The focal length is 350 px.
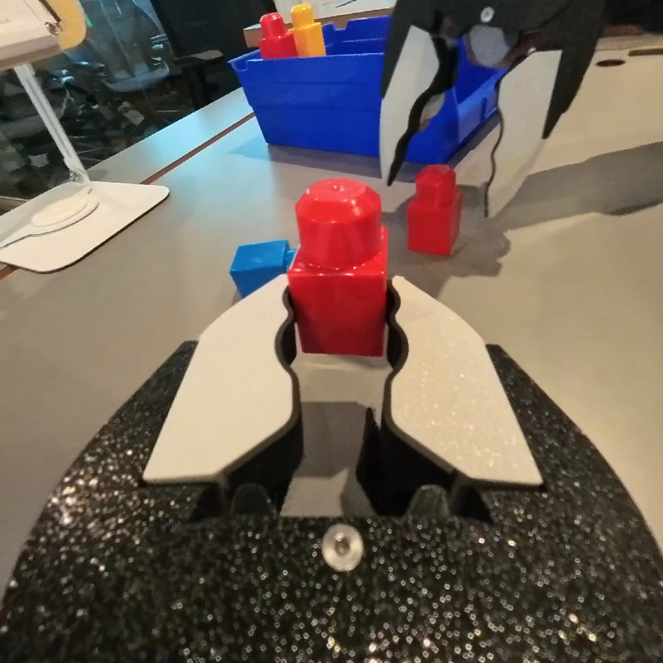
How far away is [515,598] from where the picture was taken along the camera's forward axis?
47 millimetres

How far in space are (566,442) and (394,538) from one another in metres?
0.04

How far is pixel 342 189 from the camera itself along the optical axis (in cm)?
10.3

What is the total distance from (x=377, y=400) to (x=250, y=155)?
1.352 ft

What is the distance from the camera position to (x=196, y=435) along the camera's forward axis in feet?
0.24

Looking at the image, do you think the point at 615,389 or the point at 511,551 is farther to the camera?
the point at 615,389

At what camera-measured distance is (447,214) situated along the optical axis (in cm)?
22.8

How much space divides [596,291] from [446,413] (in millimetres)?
195

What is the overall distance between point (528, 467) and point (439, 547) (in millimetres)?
26

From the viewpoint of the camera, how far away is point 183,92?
2992 millimetres

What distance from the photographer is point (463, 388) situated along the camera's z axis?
0.266ft

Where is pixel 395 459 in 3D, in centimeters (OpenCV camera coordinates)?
(1.4, 2.6, 7.5)

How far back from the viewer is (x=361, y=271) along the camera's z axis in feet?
0.35

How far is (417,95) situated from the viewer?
0.20m

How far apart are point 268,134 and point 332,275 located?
0.44 meters

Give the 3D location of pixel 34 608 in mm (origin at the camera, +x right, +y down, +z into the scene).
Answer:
(-40, 37, 51)

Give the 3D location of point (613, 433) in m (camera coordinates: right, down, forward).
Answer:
(0.125, 0.044, 0.156)

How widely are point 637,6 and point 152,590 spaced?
0.35 m

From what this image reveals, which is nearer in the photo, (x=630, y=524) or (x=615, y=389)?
(x=630, y=524)

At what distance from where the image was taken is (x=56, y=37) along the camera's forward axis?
35.5cm
